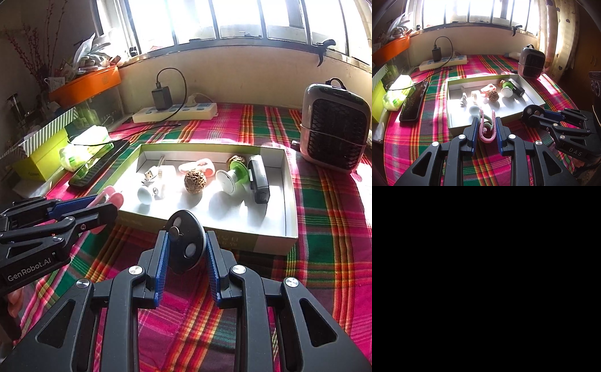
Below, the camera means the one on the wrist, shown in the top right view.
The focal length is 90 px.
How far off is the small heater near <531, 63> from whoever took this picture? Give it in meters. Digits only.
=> 0.295
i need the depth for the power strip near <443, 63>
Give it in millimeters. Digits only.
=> 361
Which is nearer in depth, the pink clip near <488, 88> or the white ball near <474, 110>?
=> white ball
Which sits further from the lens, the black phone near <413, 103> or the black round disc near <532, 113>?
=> black phone
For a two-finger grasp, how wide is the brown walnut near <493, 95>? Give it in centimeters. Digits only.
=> 2.6
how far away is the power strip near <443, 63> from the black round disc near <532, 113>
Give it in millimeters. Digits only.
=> 409
